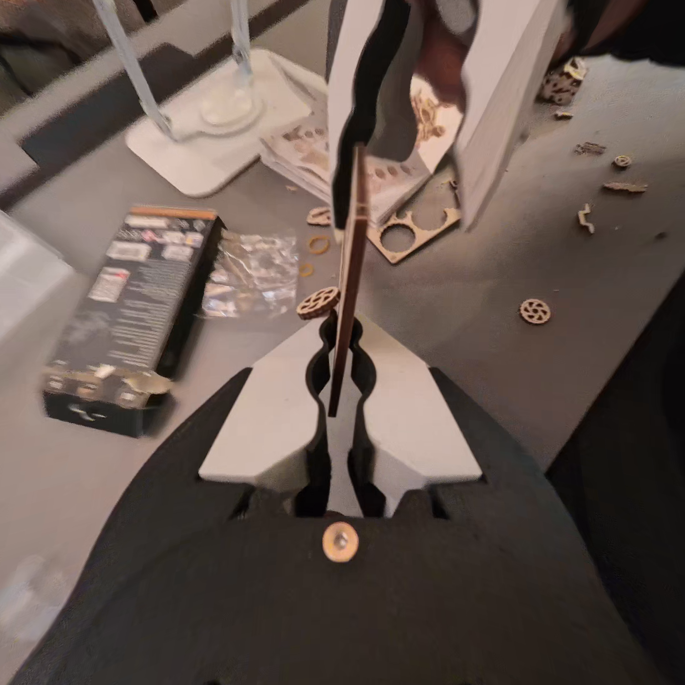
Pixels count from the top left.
Input: How much distance separates the camera from the strip at [353, 264]? Say it as you would aloud.
Output: seventy-seven millimetres
Input: What's the spatial distance between the surface at [656, 472] and the strip at [353, 264]? Say it as you would aloud.
Output: two hundred forty-eight millimetres
Input: How much is the distance from the surface at [109, 93] to the surface at [622, 680]? Say it as you would aloud.
Output: six hundred forty-two millimetres
Input: Which sits further from the lens, the surface at [109, 93] or the surface at [465, 556]?
Output: the surface at [109, 93]
Input: Give the depth of the surface at [625, 169] relative to the camera. Say it as you would aloud.
Output: two hundred sixty-eight millimetres
